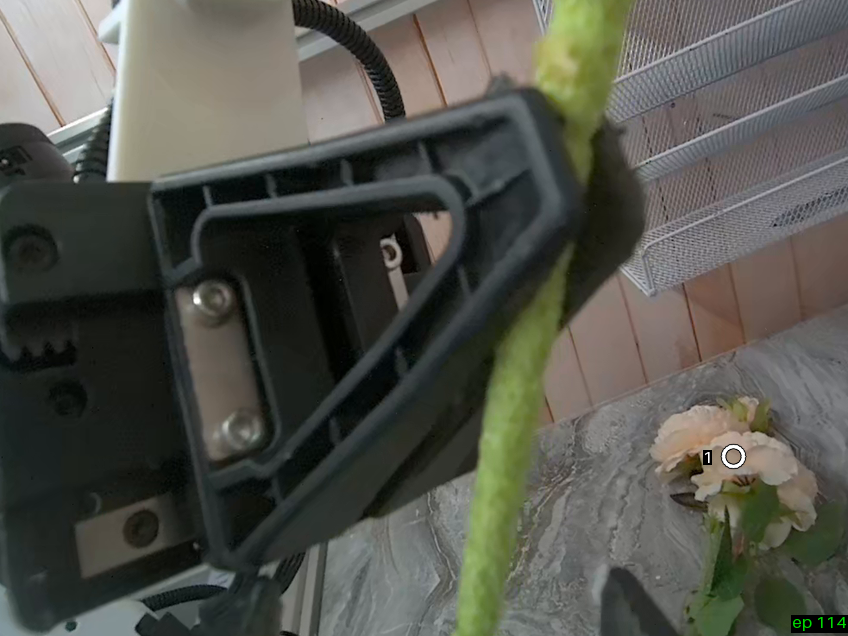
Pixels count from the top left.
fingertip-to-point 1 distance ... 39 cm
